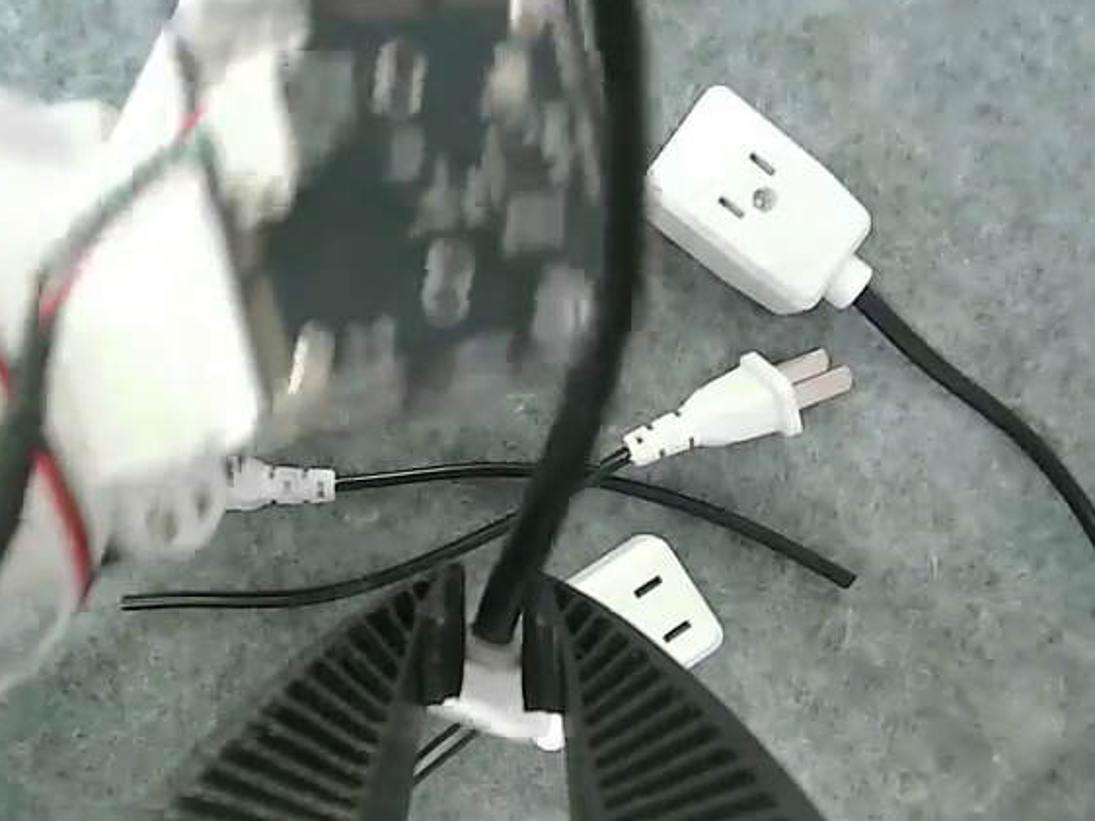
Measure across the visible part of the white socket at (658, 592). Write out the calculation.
Physical span ≈ 3.1 cm
Edge pixels: (606, 555), (722, 638)
Span in pixels = sqrt((722 - 606)^2 + (638 - 555)^2) = 143 px
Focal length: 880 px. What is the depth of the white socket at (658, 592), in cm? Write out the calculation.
Distance from the camera = focal length * physical span / span in pixels = 880 * 3.1 / 143 = 19.1 cm
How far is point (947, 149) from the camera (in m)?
0.220
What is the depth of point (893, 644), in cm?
21.6
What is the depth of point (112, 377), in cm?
10.0
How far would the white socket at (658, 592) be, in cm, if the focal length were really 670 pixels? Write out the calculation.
Distance from the camera = focal length * physical span / span in pixels = 670 * 3.1 / 143 = 14.5 cm
